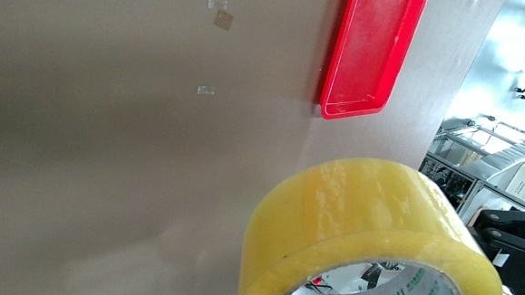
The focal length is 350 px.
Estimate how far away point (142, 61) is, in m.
0.493
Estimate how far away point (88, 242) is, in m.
0.591
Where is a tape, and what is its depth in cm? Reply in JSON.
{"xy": [367, 207], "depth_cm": 12.0}
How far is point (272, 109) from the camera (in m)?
0.719
